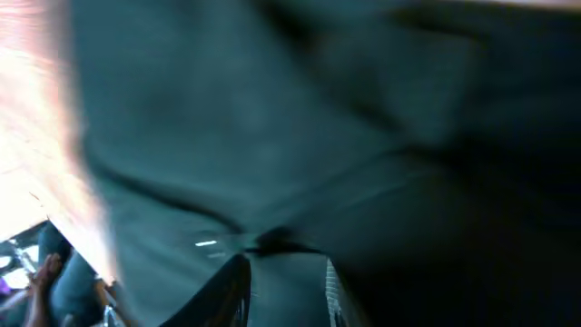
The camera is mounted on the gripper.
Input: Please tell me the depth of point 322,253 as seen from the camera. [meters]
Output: 0.136
